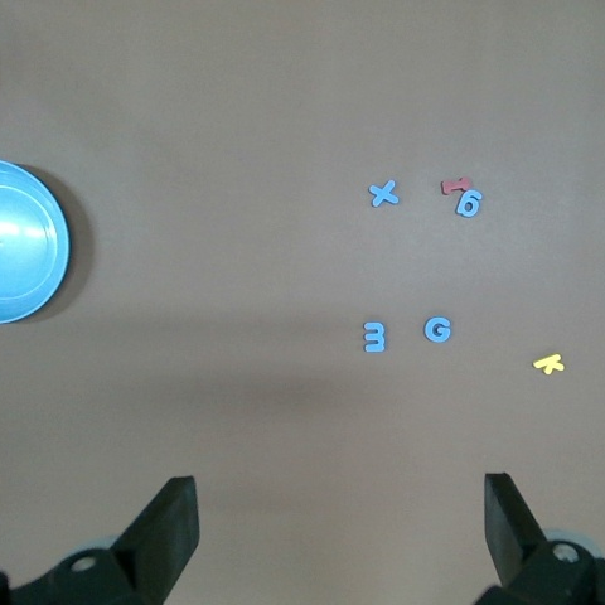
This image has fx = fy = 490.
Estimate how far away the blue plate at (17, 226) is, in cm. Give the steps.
Real span ≈ 18.3 cm
Edge pixels: (18, 168), (18, 319)
Apparent span = 319 - 168 = 151 px
Depth = focal length * real span / apparent span = 490 * 18.3 / 151 = 59.4 cm
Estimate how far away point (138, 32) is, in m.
0.58
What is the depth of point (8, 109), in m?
0.60
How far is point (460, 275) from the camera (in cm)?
61.1
